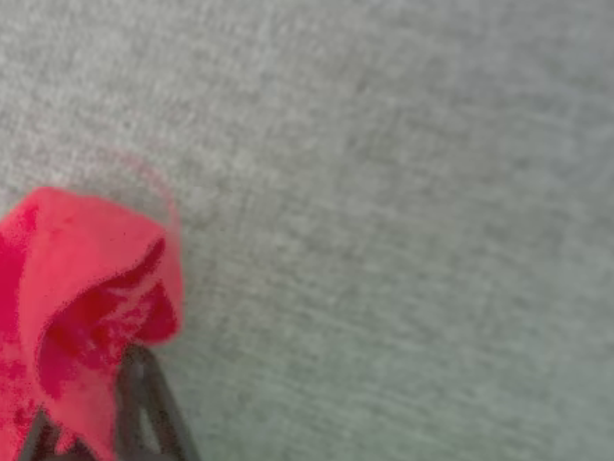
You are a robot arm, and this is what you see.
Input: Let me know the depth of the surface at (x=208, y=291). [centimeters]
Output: 10.1 cm or so.
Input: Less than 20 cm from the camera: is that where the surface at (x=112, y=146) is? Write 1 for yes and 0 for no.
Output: 1
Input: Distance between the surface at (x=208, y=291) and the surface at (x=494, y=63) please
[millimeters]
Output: Looks like 50 mm.
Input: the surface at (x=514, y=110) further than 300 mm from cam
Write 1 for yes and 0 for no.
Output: 0
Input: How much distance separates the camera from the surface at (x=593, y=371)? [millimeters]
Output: Estimated at 107 mm.
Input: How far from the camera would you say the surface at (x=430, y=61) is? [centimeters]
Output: The camera is 10.8 cm from the surface at (x=430, y=61).
